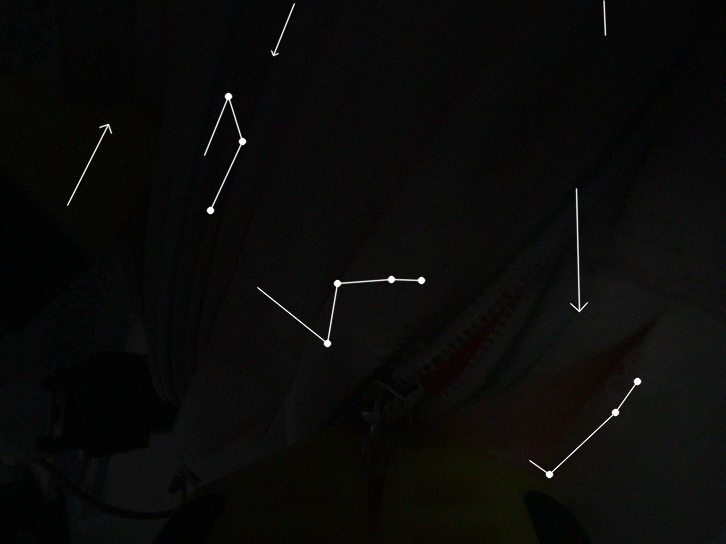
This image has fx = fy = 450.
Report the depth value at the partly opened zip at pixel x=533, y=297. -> 73 mm
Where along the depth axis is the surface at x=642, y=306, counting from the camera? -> 70 mm
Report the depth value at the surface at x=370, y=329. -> 75 mm
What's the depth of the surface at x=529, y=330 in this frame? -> 75 mm
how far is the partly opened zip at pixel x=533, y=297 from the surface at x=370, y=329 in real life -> 27 mm
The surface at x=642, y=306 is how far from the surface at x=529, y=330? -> 18 mm
